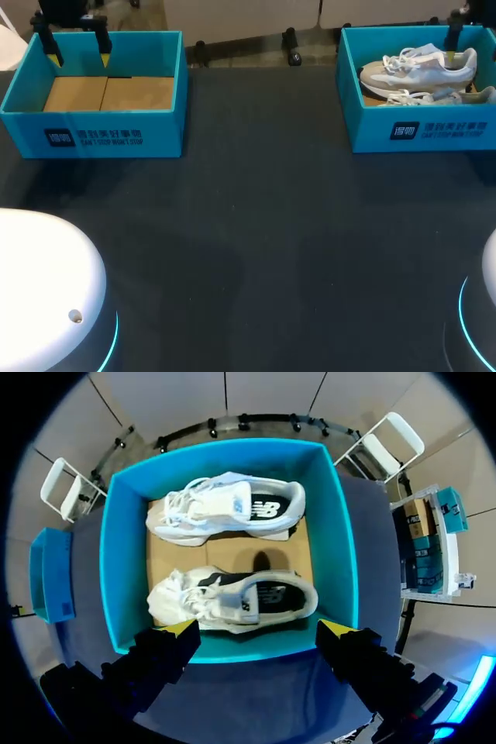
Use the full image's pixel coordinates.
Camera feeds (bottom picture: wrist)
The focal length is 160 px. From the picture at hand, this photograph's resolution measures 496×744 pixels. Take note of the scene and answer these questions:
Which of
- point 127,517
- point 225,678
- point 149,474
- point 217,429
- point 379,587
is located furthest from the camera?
point 217,429

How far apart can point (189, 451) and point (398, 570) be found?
57.6 centimetres

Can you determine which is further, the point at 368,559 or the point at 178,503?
the point at 368,559

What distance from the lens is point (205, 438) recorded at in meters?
1.134

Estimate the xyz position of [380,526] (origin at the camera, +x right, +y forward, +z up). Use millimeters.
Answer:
(339, 357, 101)

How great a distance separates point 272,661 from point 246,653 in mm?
172

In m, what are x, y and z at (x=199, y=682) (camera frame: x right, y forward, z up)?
(-0.139, 0.292, -0.284)

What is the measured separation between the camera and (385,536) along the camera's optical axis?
0.357 m

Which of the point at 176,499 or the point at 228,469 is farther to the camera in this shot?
the point at 228,469

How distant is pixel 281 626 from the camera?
0.263 meters

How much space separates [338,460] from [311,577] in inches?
55.73

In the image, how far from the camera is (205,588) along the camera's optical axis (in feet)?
0.760

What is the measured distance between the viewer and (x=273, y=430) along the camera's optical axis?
3.906 feet

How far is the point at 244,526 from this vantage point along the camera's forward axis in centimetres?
22.8

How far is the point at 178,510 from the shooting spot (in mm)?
214

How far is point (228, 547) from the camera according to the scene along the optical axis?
314mm

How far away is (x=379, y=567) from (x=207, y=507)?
0.425 meters
